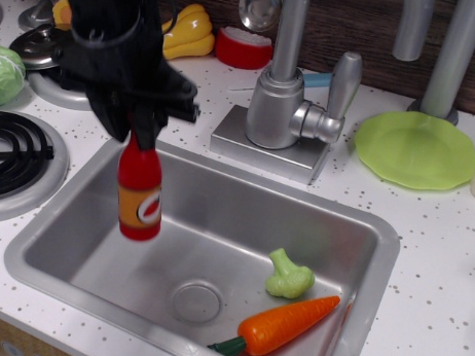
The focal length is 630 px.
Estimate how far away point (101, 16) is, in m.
0.338
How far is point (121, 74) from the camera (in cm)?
37.7
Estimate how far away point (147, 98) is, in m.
0.398
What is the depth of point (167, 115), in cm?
40.7
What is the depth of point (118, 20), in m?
0.338
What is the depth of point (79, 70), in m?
0.401
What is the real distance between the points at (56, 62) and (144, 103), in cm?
6.5
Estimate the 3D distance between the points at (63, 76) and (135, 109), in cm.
6.0
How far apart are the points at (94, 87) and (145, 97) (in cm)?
3.7
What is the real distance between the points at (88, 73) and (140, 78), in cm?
3.5
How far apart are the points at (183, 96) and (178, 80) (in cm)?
1.3
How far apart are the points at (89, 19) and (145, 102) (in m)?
0.073
